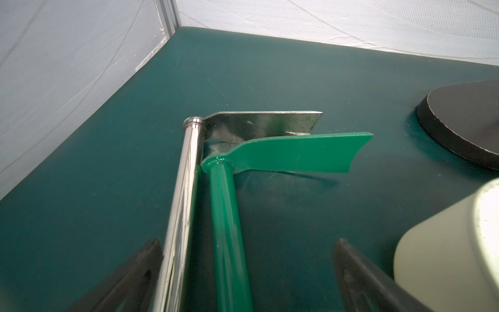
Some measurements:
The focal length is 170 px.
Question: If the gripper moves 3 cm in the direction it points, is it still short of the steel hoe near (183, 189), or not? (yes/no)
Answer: yes

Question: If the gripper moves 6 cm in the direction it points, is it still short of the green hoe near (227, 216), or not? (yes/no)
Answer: no

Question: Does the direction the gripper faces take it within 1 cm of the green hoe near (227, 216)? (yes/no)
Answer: no

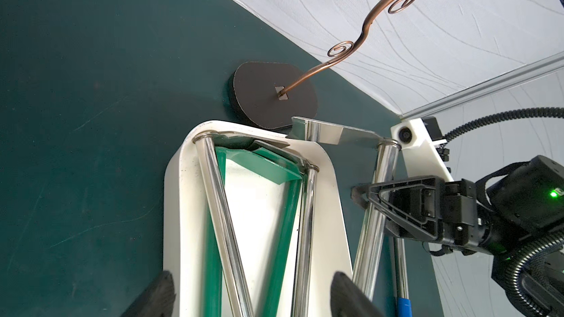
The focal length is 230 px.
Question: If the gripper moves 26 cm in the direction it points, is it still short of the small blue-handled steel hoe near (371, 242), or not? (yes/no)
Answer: no

